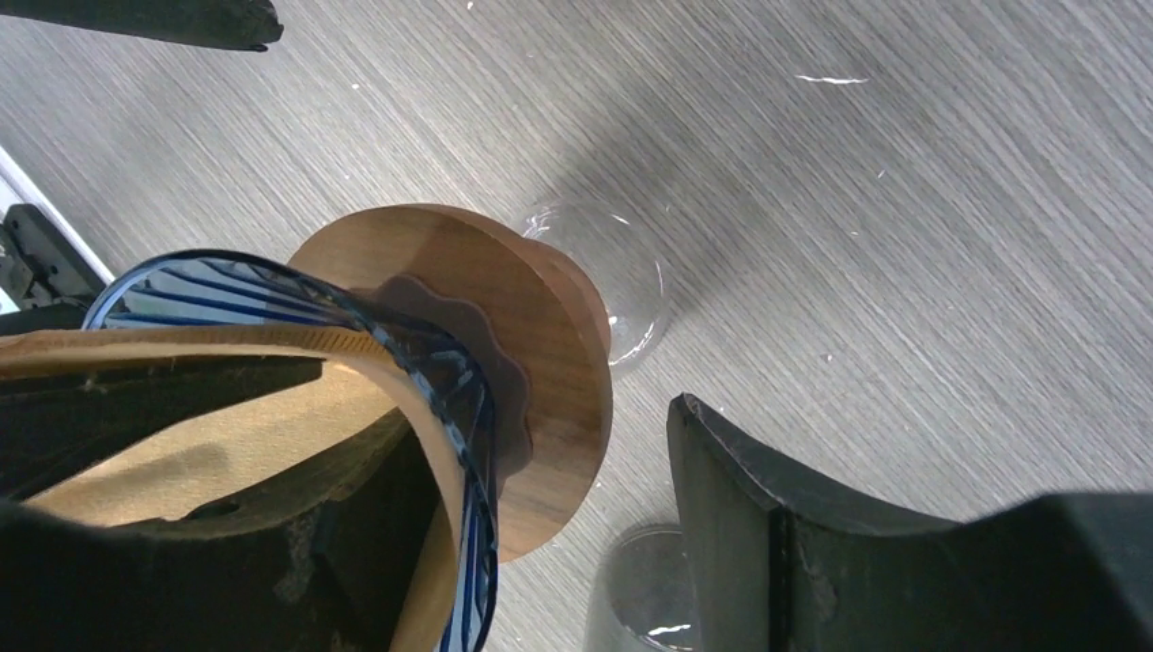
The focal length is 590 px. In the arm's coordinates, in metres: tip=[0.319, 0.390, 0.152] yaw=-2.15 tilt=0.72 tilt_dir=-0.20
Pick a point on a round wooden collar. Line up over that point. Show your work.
Round wooden collar: pixel (442, 245)
Where the gripper would land: (557, 404)
Offset right in the image ≈ -0.025 m
Offset up in the image ≈ 0.040 m
Image right, in the arm's axes = (cos(yaw), sin(yaw)) = (cos(-2.15), sin(-2.15)) = (-0.547, -0.837)
Image up, in the arm's axes = (-sin(yaw), cos(yaw)) = (0.837, -0.547)
Move = offset right × image right + offset up × image up = -0.025 × (-0.547, -0.837) + 0.040 × (0.837, -0.547) = (0.047, -0.001) m
New position = tip + move = (0.319, 0.390) + (0.047, -0.001) = (0.366, 0.389) m
Length of the move = √(0.047² + (-0.001)²) = 0.047 m
Lined up already (within 0.02 m)? 0.047 ≥ 0.02, so no
